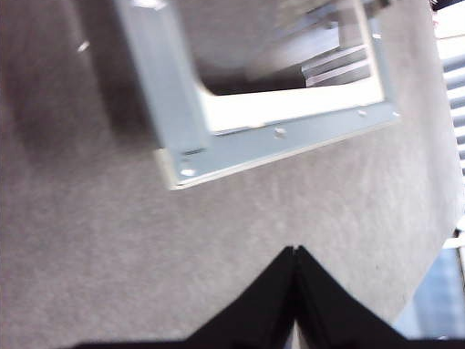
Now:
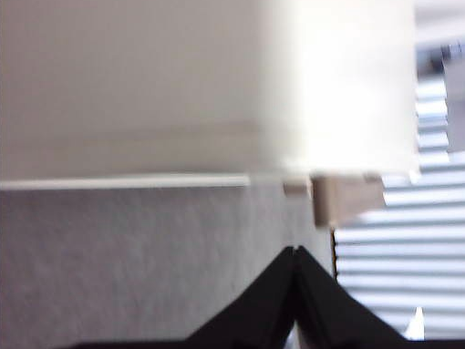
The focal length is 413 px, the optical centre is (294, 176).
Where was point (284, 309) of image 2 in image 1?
on the gripper
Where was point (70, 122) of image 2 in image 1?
out of view
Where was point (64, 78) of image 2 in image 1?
out of view
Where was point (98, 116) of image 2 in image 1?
out of view
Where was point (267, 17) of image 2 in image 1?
out of view
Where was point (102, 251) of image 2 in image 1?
[233, 4]
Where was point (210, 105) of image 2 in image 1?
out of view
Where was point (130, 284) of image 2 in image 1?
[265, 48]
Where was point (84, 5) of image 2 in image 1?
out of view
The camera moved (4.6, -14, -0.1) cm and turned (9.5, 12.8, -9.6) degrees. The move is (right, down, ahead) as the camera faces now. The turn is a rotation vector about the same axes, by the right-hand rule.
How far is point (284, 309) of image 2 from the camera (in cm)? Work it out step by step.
In image 1: it moves with the camera, so can't triangulate
Depth ~ 10.2 cm
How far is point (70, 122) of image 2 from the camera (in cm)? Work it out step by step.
In image 1: out of view, so can't triangulate
Depth ~ 13.3 cm
